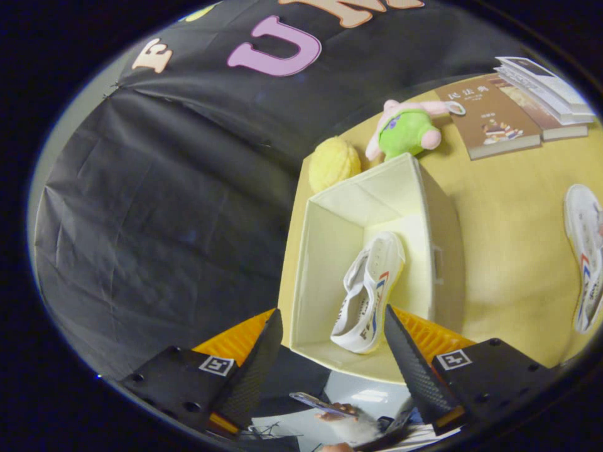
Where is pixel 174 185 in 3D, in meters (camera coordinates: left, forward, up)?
(0.513, 0.696, 0.185)

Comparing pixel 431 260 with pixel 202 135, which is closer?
pixel 431 260

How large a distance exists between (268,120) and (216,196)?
44.2cm

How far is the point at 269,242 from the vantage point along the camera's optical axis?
0.90 metres

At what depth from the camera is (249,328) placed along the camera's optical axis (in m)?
0.11

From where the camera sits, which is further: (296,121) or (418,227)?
(296,121)

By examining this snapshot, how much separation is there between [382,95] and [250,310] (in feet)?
3.66

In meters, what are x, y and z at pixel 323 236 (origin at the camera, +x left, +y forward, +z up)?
(-0.037, 0.344, -0.021)

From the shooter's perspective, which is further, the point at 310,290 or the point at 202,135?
the point at 202,135

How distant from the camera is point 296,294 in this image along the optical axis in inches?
11.38

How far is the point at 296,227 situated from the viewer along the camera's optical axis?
0.73 meters

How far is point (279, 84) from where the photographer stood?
0.63m

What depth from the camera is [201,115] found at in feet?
2.48

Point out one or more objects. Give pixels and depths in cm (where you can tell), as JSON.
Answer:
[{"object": "yellow ball", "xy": [335, 162], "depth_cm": 49.1}, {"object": "cream fabric storage box", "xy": [330, 252], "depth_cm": 34.5}, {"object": "phone", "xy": [330, 408]}]

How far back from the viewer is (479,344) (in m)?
0.05

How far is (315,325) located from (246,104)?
3.069 feet

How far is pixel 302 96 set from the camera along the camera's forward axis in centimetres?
67.3
